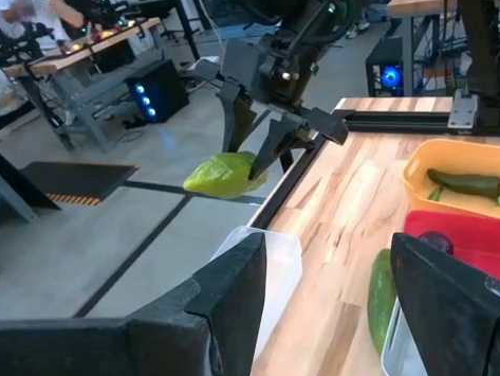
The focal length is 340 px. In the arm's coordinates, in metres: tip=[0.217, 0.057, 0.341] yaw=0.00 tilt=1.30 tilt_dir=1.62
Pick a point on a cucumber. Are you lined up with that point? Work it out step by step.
Cucumber: pixel (381, 299)
Going straight down, the gripper lands: below the picture
Offset right in the picture ≈ 0.042 m
Offset up in the picture ≈ 0.200 m
Picture right, in the arm's axes = (cos(yaw), sin(yaw)) = (cos(0.00), sin(0.00)) = (1.000, 0.000)
Picture up, in the arm's axes = (-sin(yaw), cos(yaw)) = (0.000, 1.000)
Move = offset right · picture right + offset up · picture up = 0.042 · (1.000, 0.000) + 0.200 · (0.000, 1.000) = (0.042, 0.200) m
New position = tip + move = (0.217, 0.057) + (0.042, 0.200) = (0.259, 0.257) m
Distance to move = √(0.042² + 0.200²) = 0.204 m
Lined up (within 0.02 m)? 0.204 ≥ 0.02, so no
